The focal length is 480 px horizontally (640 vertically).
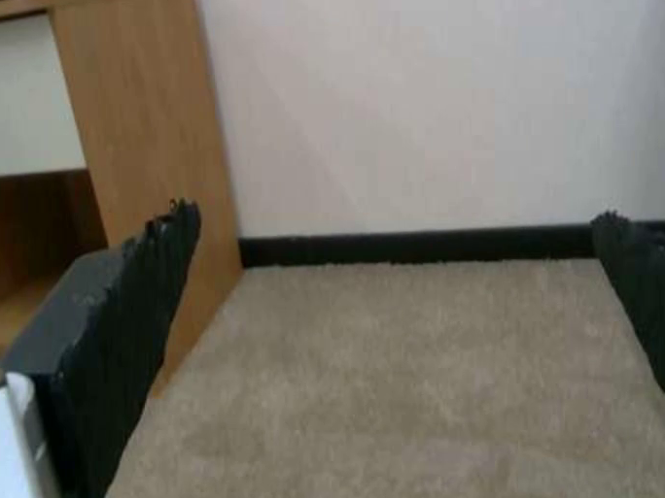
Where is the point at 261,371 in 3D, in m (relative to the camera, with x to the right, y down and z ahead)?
(-0.110, 0.141, 0.741)

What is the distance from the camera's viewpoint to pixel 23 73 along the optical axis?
602 mm

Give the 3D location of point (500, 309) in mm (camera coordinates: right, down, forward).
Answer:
(270, 72, 754)

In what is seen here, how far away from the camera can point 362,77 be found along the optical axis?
0.828 meters

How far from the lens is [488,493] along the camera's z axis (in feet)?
1.687

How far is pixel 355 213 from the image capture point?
910mm

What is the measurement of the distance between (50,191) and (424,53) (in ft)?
2.536

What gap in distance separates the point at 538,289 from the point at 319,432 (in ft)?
1.347

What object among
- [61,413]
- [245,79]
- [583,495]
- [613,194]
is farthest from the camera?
[245,79]

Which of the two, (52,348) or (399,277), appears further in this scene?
(399,277)

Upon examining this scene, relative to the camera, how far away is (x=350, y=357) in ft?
2.388

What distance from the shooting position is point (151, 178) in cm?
72.9

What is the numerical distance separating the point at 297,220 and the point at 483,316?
391 mm

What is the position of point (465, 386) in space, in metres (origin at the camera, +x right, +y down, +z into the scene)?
(0.181, 0.140, 0.641)

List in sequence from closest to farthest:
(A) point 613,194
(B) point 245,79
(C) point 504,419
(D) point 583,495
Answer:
1. (D) point 583,495
2. (C) point 504,419
3. (A) point 613,194
4. (B) point 245,79

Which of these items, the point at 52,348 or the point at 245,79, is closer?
the point at 52,348

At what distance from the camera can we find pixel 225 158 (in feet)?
3.035

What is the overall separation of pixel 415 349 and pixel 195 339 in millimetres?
375

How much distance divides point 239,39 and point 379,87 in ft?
0.882

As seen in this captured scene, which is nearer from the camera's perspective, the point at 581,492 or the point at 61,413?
the point at 61,413

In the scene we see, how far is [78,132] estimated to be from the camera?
0.612 m

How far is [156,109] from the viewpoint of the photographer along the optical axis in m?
0.742
